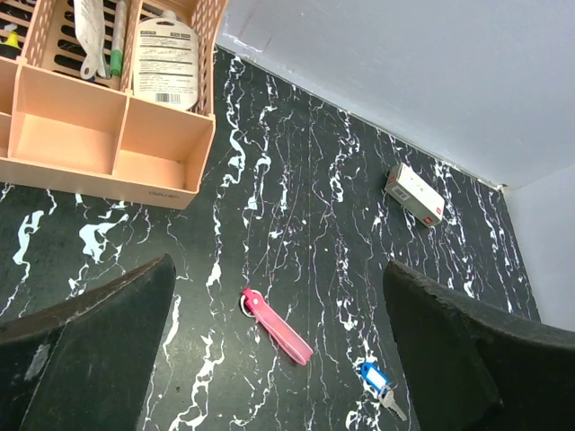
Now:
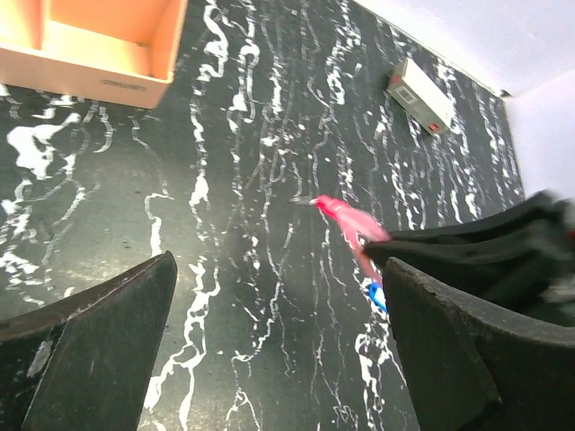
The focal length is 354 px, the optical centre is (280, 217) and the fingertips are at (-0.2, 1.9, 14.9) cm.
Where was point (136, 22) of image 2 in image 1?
[178, 148]
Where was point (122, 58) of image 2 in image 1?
[165, 174]
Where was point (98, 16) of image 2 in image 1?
[152, 146]
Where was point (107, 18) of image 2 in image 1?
[158, 147]
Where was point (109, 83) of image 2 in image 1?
[154, 193]
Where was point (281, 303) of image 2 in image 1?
[277, 375]
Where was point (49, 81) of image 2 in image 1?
[112, 192]
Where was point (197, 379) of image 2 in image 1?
out of view
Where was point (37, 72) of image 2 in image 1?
[105, 187]
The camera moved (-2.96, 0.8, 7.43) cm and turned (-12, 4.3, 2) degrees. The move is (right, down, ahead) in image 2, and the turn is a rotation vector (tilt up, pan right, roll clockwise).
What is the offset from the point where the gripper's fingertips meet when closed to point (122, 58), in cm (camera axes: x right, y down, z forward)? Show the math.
Same point in image 1: (165, 174)
Lens distortion: small
With the camera's turn undone = (165, 174) rotated by (12, -4.3, -2) degrees = (125, 98)
Shift in y = 98 - 58 = 40 px
Pixels from centre = 98 - 217 = -119 px
Depth = (focal length * move down - pixels from centre * move ahead) / shift = (354 * 0.8 - (-119) * 7.43) / 40 = (283.2 - (-884.17)) / 40 = 1167.37 / 40 = 29.2 cm
Right of the camera ≈ -13.2 cm
Down from the camera ≈ -13.3 cm
Offset = (right, down, depth) - fingertips = (-13.2, -13.3, 29.2) - (-0.2, 1.9, 14.9) = (-13.0, -15.2, 14.3) cm
Between the fingers? no
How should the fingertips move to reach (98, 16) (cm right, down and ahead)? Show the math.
Same point in image 1: (152, 146)
Lens distortion: small
With the camera's turn undone = (152, 146) rotated by (12, -4.3, -2) degrees = (107, 66)
Shift in y = 66 - 16 = 50 px
Pixels from centre = 66 - 217 = -151 px
Depth = (focal length * move down - pixels from centre * move ahead) / shift = (354 * 0.8 - (-151) * 7.43) / 50 = (283.2 - (-1121.93)) / 50 = 1405.13 / 50 = 28.1 cm
Right of the camera ≈ -14.8 cm
Down from the camera ≈ -16.3 cm
Offset = (right, down, depth) - fingertips = (-14.8, -16.3, 28.1) - (-0.2, 1.9, 14.9) = (-14.6, -18.2, 13.2) cm
Between the fingers? no
